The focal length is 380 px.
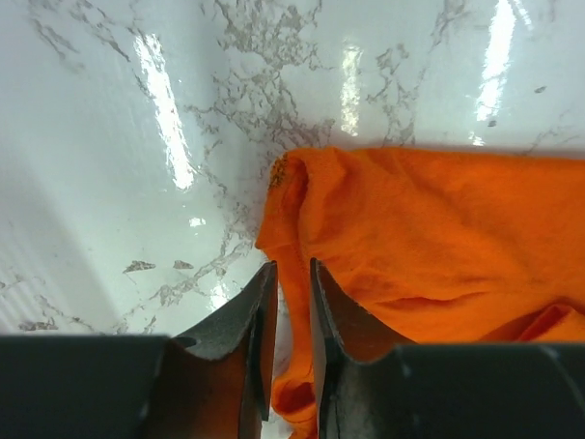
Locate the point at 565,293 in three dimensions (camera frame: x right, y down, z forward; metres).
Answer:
(0.158, 0.043, 0.215)

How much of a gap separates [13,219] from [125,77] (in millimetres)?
79

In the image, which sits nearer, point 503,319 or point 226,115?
point 226,115

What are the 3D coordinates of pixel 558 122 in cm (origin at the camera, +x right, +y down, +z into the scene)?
(12.1, -4.4, 17.0)

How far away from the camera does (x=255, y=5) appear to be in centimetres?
12.8

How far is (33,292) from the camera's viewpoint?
0.584ft

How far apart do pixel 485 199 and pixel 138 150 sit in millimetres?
154

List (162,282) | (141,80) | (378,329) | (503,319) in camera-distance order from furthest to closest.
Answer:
1. (503,319)
2. (162,282)
3. (141,80)
4. (378,329)

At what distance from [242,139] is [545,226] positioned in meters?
0.159

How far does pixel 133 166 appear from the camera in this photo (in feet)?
0.500

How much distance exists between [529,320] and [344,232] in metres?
0.146

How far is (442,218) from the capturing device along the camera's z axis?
17.0 cm

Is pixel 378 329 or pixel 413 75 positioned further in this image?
pixel 413 75

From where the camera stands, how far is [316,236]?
161mm

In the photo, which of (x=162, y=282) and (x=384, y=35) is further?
(x=162, y=282)

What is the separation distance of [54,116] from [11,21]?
0.031 meters

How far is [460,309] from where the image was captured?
0.656 feet

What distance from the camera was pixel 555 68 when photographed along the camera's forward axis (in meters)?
0.155

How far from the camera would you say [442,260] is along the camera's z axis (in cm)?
17.9

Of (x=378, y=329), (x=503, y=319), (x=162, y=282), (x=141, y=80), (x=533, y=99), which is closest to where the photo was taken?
(x=378, y=329)

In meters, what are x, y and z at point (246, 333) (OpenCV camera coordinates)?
(-0.010, 0.024, 0.081)

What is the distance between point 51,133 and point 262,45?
0.277 feet

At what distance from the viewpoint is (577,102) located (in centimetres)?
16.5
